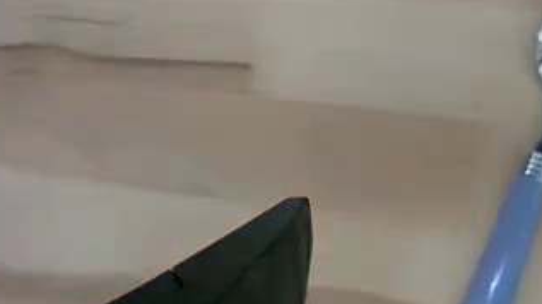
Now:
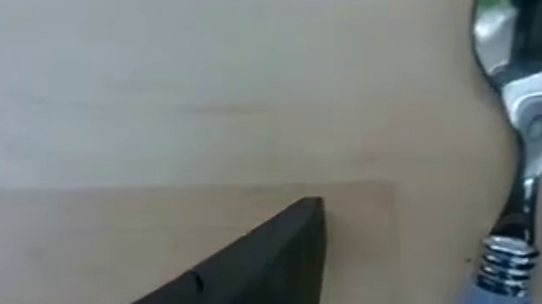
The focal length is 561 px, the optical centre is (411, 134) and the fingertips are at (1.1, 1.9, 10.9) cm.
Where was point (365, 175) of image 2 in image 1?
[472, 115]
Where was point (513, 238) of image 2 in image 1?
out of view
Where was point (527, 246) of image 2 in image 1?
out of view
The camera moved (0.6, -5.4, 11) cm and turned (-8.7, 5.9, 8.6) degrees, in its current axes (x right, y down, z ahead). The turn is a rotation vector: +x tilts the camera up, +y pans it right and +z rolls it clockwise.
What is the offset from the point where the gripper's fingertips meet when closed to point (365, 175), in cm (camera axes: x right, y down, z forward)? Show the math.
Same point in image 1: (472, 115)
Lens distortion: small
Without the rotation = (472, 115) rotated by (8.7, -5.9, -8.6) degrees = (405, 24)
Disparity in y = 24 - 175 = -151 px
Pixels from centre = 24 - 134 = -110 px
Depth = (focal length · move down - pixels from centre · move ahead) / disparity = (561 · (-5.4) - (-110) · 11) / (-151) = (-3029.4 - (-1210)) / (-151) = -1819.4 / (-151) = 12.0 cm
Right of the camera = (x - centre x) · depth / focal length = (365 - 411) · 12.0 / 561 = -1.0 cm
Down from the camera = (y - centre y) · depth / focal length = (175 - 134) · 12.0 / 561 = 0.9 cm
Offset = (right, down, depth) - fingertips = (-1.0, 0.9, 12.0) - (1.1, 1.9, 10.9) = (-2.1, -1.0, 1.1) cm
Between the fingers? maybe
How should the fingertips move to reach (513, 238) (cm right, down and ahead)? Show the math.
Same point in image 1: out of view, so can't triangulate
Estimated depth ≈ 11.2 cm
Right of the camera = (x - centre x) · depth / focal length = (513 - 411) · 11.2 / 561 = 2.0 cm
Down from the camera = (y - centre y) · depth / focal length = (238 - 134) · 11.2 / 561 = 2.1 cm
Offset = (right, down, depth) - fingertips = (2.0, 2.1, 11.2) - (1.1, 1.9, 10.9) = (0.9, 0.2, 0.3) cm
Between the fingers? yes
